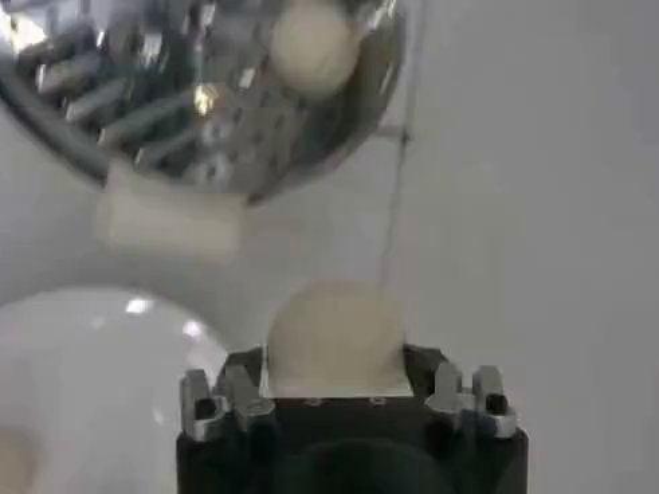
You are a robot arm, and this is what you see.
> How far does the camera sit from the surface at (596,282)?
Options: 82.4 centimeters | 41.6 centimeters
82.4 centimeters
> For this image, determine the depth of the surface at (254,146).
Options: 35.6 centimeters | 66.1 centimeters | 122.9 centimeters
35.6 centimeters
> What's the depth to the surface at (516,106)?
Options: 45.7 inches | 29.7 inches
29.7 inches
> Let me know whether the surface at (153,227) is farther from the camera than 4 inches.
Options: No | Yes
Yes
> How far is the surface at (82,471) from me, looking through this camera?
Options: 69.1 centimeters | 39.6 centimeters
39.6 centimeters
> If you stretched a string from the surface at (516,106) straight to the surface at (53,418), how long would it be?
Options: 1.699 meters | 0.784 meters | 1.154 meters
0.784 meters
